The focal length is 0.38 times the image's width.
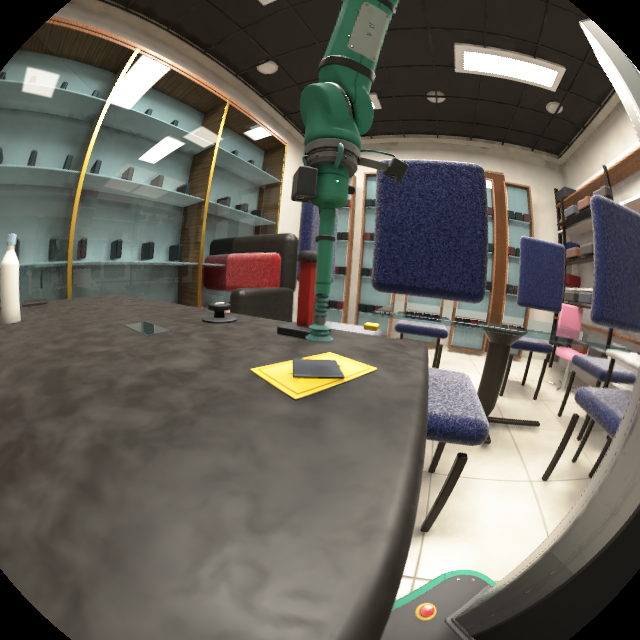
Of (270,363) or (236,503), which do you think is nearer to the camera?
(236,503)

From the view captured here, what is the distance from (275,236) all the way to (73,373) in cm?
193.5

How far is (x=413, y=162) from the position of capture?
0.842 metres

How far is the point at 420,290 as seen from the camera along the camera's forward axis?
3.013 feet

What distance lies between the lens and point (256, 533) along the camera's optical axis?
0.081m

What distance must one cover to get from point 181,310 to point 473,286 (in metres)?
1.054

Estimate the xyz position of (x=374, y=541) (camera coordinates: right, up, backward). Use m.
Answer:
(0.026, -0.104, -0.079)

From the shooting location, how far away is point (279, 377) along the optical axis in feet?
0.877

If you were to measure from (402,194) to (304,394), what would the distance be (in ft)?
3.133

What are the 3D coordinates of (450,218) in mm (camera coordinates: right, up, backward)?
(521, 405, -820)

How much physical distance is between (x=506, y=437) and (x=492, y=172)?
396.4 centimetres

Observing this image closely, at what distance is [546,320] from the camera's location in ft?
9.052

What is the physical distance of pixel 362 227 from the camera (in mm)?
3551

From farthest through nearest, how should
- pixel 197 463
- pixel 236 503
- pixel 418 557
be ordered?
pixel 418 557, pixel 197 463, pixel 236 503

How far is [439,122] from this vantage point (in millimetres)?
2597

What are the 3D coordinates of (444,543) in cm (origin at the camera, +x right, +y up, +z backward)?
(46.1, -82.8, -54.7)

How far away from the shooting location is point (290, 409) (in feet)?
0.675

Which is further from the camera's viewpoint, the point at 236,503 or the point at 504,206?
the point at 504,206

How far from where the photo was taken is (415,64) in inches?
60.51

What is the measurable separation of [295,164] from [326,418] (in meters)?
4.549

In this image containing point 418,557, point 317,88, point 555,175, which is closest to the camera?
point 317,88

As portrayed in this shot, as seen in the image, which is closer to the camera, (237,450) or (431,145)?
(237,450)

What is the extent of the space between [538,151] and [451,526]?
5033 millimetres
